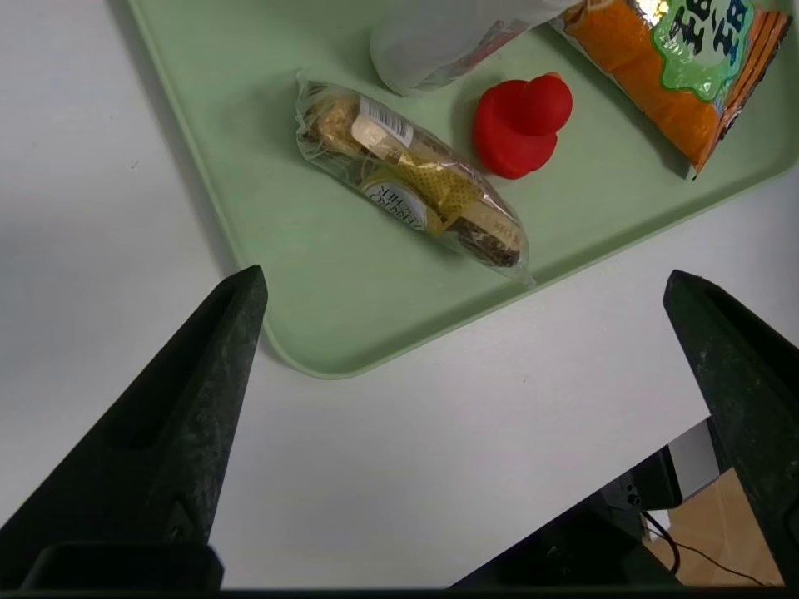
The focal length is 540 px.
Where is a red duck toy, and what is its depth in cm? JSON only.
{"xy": [524, 106], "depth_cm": 24.8}
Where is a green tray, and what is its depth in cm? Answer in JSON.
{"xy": [373, 288], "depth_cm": 26.2}
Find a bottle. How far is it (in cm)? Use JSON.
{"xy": [435, 36], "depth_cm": 19.9}
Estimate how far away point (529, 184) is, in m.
0.291
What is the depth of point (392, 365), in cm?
27.2
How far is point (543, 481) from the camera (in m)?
0.316
